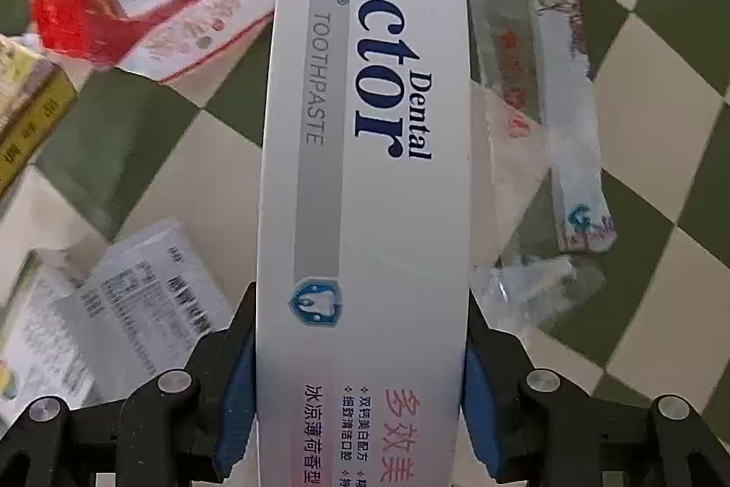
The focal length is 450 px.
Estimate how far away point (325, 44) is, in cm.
9.8
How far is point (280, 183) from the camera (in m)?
0.095
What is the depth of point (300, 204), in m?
0.095
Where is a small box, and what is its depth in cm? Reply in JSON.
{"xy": [366, 141], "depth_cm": 9.6}
